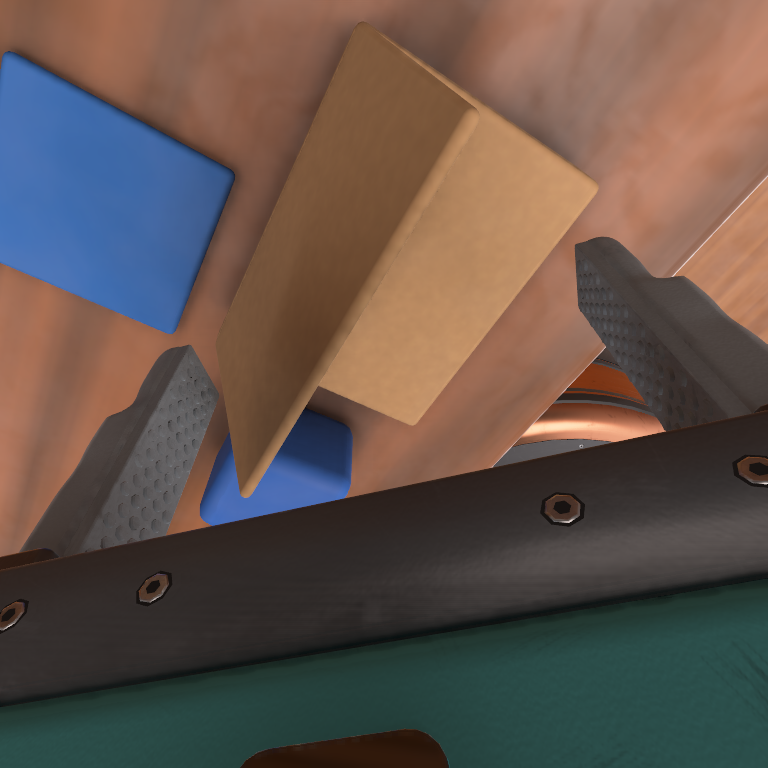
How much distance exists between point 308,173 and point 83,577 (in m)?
0.136

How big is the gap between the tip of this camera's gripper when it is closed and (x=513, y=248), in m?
0.077

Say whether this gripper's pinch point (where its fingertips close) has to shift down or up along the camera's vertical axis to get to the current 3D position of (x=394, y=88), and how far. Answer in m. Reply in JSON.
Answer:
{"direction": "up", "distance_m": 0.057}

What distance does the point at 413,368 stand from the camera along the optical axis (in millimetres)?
231

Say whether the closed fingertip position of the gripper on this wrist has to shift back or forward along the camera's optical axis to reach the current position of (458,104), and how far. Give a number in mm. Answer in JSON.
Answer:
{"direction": "back", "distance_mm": 44}

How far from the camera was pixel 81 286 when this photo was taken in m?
0.228

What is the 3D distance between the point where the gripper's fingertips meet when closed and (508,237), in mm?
76

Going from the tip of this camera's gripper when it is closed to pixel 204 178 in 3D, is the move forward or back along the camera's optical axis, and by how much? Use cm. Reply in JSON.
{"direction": "forward", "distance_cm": 5.1}

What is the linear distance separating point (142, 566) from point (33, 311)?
0.735 feet

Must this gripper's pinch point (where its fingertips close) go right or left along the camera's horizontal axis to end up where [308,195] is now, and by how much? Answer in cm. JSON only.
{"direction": "left", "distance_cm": 2.3}

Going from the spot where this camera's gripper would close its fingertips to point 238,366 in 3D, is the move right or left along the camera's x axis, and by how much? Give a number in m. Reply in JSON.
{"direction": "left", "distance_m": 0.053}

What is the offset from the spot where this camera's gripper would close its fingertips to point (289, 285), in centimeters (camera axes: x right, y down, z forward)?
(-2.9, -1.4, 1.3)

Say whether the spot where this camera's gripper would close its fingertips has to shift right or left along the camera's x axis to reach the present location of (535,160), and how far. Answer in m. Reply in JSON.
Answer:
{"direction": "right", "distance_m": 0.053}

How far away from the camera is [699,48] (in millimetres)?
187

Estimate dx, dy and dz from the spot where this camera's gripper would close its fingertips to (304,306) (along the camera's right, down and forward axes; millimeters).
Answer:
(-23, -6, 1)

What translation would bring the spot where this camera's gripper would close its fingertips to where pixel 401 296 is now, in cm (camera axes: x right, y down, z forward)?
(0.8, -1.8, 5.8)

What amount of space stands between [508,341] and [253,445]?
0.468 ft

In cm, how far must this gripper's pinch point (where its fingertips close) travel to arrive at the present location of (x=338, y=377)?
8.4

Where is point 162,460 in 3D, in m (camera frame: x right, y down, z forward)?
(-0.053, 0.018, 0.126)

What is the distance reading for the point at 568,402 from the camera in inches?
28.09
